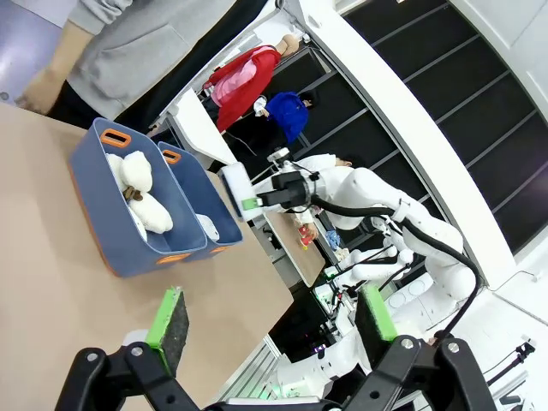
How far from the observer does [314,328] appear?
2028 millimetres

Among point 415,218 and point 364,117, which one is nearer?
point 415,218

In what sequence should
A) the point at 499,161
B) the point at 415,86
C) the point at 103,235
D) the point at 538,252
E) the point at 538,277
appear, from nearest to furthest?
the point at 103,235
the point at 538,277
the point at 538,252
the point at 499,161
the point at 415,86

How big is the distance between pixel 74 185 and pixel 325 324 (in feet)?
6.447

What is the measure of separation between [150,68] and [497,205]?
13.065 ft

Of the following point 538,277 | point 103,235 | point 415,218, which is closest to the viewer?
point 103,235

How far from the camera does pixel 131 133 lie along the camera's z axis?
1.909 feet

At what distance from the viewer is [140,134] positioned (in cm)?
60.4

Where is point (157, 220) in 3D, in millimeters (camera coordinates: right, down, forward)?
(-218, 19, 561)

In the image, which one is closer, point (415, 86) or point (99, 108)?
point (99, 108)

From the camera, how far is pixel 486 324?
7.802 feet

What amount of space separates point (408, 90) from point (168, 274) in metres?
4.155

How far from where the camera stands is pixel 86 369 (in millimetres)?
77

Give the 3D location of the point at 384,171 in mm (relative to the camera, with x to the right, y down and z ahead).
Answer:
(1462, -508, 3905)

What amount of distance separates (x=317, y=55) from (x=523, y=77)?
316.3 centimetres

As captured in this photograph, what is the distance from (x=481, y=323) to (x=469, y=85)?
120.87 inches

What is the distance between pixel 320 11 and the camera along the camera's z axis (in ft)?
14.420

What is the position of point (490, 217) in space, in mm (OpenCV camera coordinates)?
(2656, 94, 3161)

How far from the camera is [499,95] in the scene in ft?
10.689

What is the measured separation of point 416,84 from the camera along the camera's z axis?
3715 mm

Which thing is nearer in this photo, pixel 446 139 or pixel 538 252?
pixel 538 252

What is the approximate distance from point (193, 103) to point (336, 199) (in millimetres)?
1369

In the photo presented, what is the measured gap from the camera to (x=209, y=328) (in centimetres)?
58.1
